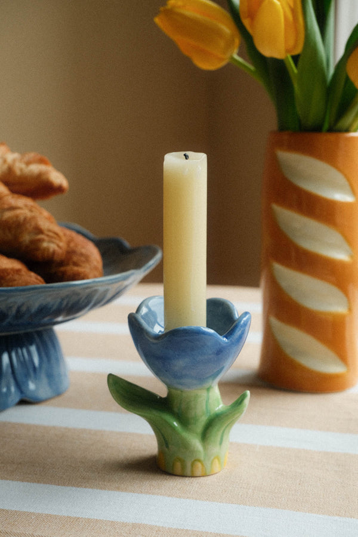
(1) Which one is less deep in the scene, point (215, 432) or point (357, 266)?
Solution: Point (215, 432)
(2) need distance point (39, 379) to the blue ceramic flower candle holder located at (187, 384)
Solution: 0.156 m
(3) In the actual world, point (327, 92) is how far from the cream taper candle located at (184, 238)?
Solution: 0.181 m
